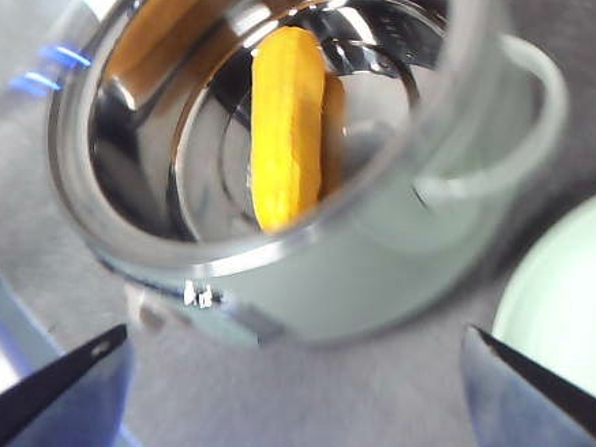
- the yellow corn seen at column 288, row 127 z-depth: 32.7 centimeters
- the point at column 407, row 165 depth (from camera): 23.4 centimeters
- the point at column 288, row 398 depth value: 36.4 centimeters
